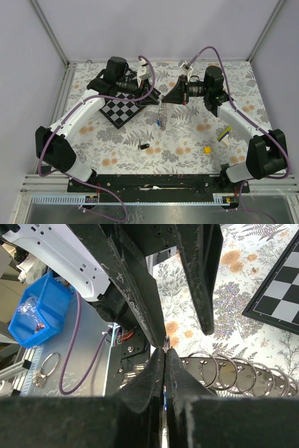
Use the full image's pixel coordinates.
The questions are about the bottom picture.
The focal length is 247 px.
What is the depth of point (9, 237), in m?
0.399
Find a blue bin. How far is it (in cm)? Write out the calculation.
Pixel: (39, 310)
Edge pixels: (13, 337), (67, 288)
Span in pixels = √((67 - 13)² + (337 - 288)²) = 73 px
True span ≈ 24.9 cm
Depth = focal length × true span / span in pixels = 247 × 24.9 / 73 = 84.3 cm
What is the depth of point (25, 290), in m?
0.935
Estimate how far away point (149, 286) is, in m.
0.169
